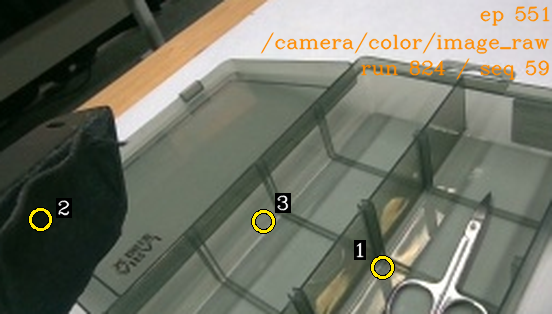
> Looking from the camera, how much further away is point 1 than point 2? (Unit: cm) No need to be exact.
15 centimetres
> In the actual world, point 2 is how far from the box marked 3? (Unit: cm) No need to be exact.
18 centimetres
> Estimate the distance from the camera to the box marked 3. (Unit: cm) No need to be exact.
25 centimetres
